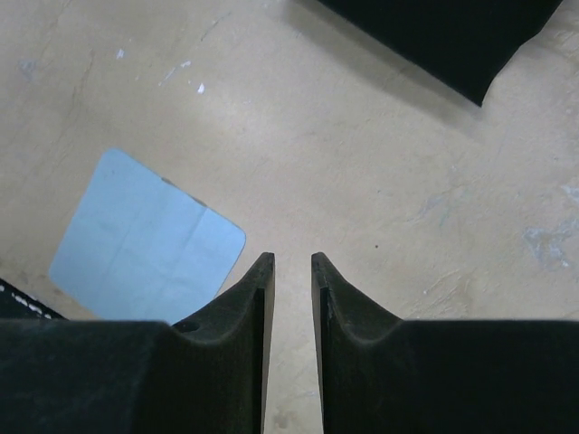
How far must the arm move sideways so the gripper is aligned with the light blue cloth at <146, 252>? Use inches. 4.8 in to the left.
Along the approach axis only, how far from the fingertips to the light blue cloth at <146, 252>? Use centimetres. Close to 8.1 cm.
